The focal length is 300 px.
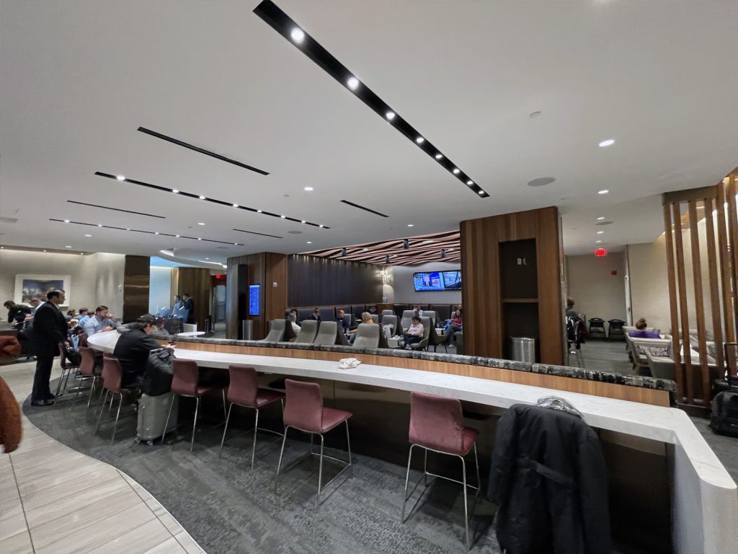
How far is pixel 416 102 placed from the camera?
2.23 m

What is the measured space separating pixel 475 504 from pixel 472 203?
12.7 ft

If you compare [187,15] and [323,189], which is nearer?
[187,15]

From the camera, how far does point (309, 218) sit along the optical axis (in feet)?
18.3

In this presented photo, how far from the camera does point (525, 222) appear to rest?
5.21m

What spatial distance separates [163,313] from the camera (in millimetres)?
13484

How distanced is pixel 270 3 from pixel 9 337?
7.02 feet

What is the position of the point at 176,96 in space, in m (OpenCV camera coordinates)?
(-1.36, -1.28, 2.13)

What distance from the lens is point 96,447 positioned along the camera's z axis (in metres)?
3.15

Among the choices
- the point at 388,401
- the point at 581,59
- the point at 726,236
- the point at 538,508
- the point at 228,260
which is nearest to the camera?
the point at 538,508

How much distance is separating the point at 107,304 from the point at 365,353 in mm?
12434

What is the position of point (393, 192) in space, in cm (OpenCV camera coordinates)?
(34, -118, 424)

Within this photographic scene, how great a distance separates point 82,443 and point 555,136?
570 centimetres

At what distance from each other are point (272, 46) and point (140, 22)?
637 millimetres

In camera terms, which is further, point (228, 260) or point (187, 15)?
point (228, 260)

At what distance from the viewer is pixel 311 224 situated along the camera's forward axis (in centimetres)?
612

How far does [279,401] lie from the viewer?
3.40m

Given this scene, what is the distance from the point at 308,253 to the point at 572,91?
953 cm

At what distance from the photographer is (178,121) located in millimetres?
2441

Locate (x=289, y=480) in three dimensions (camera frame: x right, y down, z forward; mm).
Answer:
(-673, 1714, 2541)

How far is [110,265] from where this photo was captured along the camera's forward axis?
36.8 ft

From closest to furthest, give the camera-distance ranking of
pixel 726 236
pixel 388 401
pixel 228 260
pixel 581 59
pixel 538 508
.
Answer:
pixel 538 508
pixel 581 59
pixel 388 401
pixel 726 236
pixel 228 260

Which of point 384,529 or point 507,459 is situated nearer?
point 507,459
